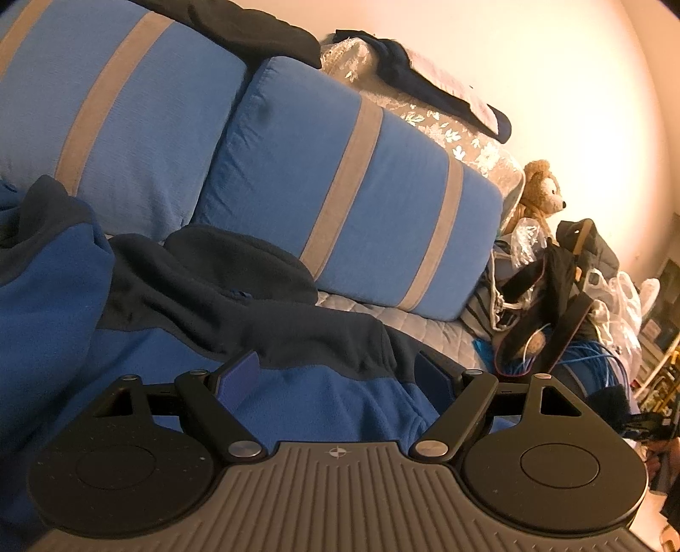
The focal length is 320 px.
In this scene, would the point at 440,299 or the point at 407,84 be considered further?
the point at 440,299

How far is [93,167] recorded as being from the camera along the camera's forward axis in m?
0.274

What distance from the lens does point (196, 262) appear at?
30.0cm

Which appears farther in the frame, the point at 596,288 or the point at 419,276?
the point at 596,288

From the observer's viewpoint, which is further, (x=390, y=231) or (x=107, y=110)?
(x=390, y=231)

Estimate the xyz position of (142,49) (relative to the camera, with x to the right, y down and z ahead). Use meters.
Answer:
(-0.250, -0.301, 0.253)

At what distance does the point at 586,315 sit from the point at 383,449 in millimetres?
775

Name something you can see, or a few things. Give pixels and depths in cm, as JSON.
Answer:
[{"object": "blue fleece jacket", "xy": [322, 395], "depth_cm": 30.1}]

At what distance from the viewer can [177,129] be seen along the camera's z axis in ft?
1.066

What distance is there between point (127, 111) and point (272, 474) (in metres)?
0.413

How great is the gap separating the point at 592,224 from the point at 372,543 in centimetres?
121.0

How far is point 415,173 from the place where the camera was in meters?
0.495

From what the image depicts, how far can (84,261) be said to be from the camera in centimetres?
19.3

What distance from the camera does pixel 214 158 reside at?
0.383 meters

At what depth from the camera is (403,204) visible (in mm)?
498

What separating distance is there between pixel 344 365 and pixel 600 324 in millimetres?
645

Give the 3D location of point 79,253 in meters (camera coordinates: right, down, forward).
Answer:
(-0.210, -0.025, 0.189)

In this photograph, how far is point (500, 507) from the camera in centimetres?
4.0
